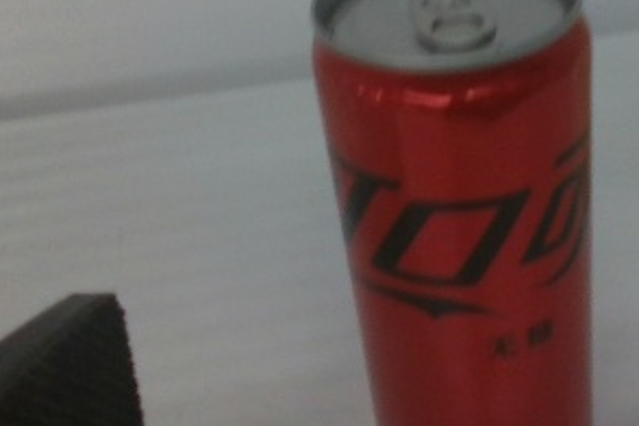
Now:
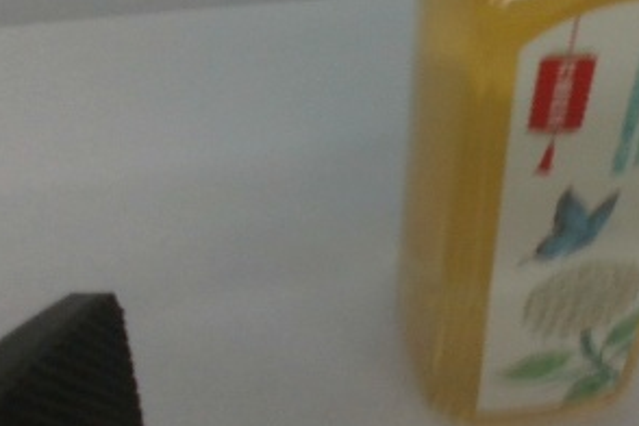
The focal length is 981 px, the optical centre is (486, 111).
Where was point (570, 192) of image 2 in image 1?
out of view
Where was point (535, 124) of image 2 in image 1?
out of view
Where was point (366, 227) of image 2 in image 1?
out of view
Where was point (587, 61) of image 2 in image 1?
out of view
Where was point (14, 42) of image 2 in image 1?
hidden
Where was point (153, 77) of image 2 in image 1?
hidden
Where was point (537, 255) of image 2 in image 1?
out of view
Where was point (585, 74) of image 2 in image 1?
out of view
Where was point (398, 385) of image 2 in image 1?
out of view
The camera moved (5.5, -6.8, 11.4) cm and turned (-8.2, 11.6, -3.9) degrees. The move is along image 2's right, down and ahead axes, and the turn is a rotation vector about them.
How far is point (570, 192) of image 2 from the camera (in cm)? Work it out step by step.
Match in image 1: out of view, so can't triangulate
Depth ≈ 19.6 cm
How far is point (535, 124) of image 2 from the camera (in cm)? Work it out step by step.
Match in image 1: out of view, so can't triangulate
Depth ≈ 18.2 cm
